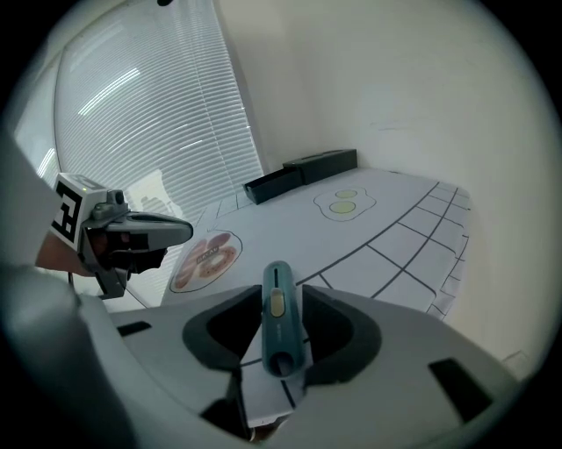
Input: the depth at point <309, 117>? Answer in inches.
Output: 20.1 in
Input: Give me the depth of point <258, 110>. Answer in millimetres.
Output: 447 mm
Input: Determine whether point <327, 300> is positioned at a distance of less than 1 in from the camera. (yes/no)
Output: no
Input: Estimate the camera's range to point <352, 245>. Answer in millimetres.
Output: 143 mm
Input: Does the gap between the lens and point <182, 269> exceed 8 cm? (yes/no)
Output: yes
